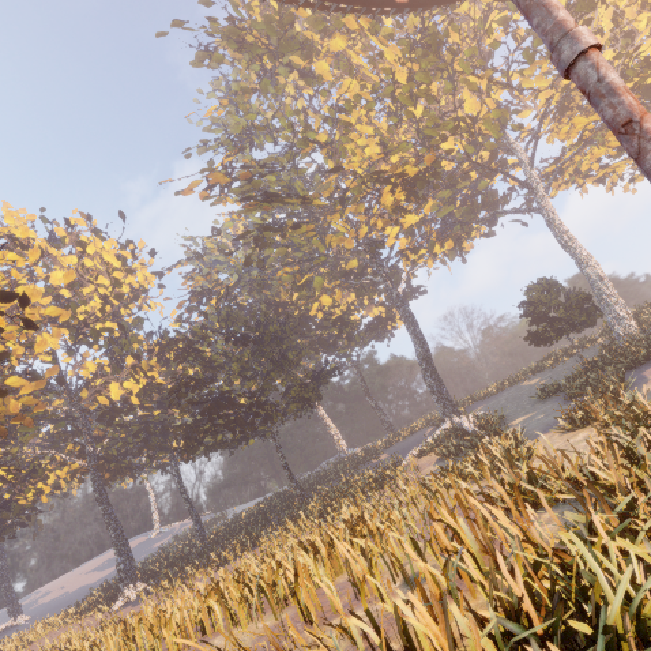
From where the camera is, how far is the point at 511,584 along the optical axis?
419cm

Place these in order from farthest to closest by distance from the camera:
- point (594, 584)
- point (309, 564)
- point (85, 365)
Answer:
point (85, 365) > point (309, 564) > point (594, 584)

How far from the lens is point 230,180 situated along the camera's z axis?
29682 millimetres

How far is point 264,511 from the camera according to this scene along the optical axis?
39.0 m

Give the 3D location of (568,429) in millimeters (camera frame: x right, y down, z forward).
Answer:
(9240, 4038, 16443)

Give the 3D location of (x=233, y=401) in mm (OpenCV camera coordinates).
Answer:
(-6633, 5576, 30923)

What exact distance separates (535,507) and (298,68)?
3825 cm

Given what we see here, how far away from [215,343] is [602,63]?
3808 centimetres

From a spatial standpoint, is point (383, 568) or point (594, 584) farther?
point (383, 568)

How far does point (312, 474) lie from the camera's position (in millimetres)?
47733

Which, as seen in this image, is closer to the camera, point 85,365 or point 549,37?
point 549,37

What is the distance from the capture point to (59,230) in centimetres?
3707

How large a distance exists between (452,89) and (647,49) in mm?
11143

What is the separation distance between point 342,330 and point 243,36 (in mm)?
25734

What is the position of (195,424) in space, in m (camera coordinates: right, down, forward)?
(-11.01, 8.49, 36.07)

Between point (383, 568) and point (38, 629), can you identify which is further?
point (38, 629)

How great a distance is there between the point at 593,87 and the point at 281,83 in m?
37.8

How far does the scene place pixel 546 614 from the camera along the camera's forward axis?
4.72 meters

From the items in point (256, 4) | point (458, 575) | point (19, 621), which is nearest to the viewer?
point (458, 575)

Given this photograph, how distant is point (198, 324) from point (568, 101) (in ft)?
115

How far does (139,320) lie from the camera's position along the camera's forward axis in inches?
1633

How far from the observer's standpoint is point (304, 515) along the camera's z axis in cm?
2770

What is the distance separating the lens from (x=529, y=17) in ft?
8.63
